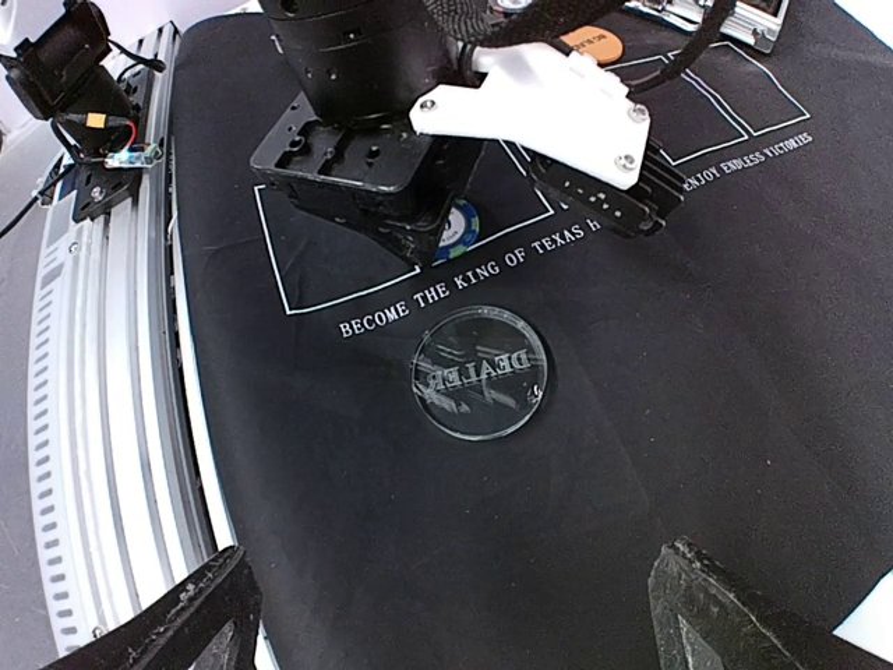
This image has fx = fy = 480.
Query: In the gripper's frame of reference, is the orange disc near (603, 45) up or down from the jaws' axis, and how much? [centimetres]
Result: Move 15.3 centimetres up.
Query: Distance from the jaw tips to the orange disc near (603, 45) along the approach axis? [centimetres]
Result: About 29.1 centimetres, forward only.
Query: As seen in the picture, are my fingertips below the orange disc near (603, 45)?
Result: Yes.
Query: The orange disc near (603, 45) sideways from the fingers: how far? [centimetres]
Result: Roughly 11.4 centimetres right.
